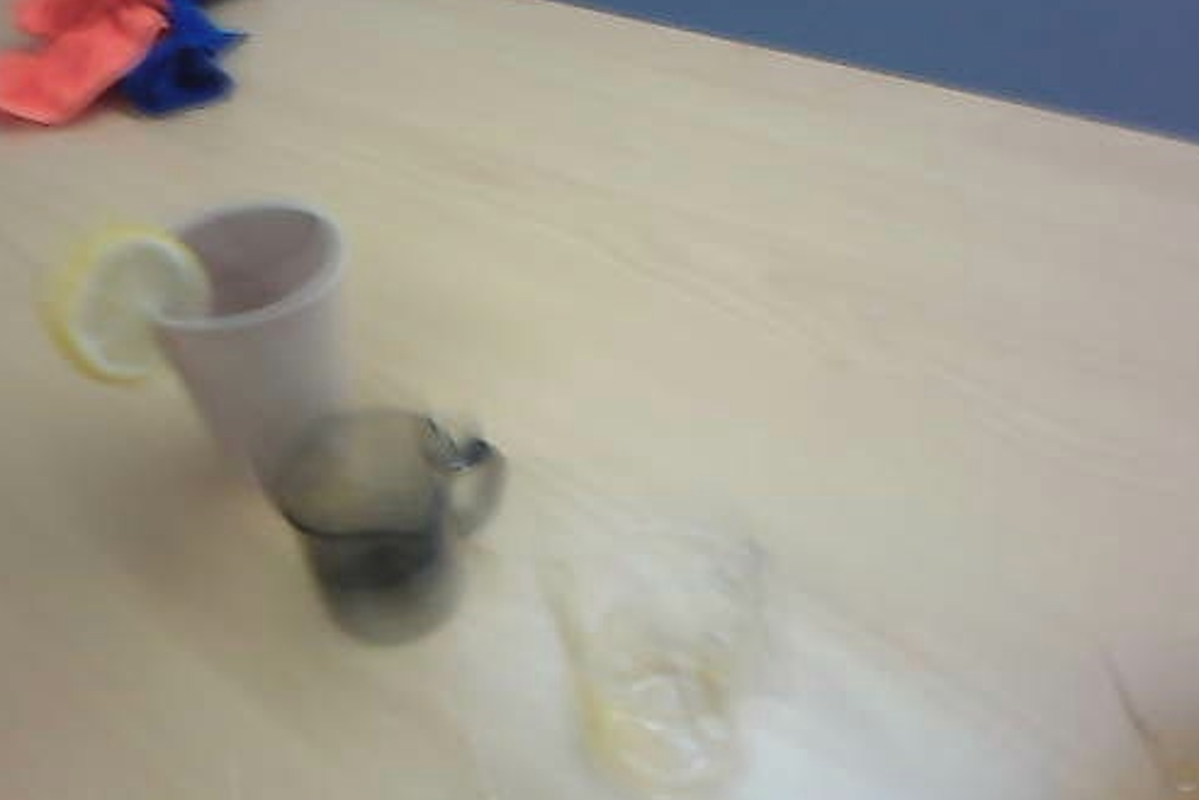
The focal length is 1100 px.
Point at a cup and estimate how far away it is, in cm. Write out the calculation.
Position in the image: (259, 363)
Opposite edges: (248, 205), (254, 473)
Span in pixels = √((254 − 248)² + (473 − 205)²) = 268 px
Physical span ≈ 9.9 cm
Depth = focal length × physical span / span in pixels = 1100 × 9.9 / 268 = 40.6 cm
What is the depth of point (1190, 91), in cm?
141.0
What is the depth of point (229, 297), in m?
0.39
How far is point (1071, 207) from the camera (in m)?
0.46
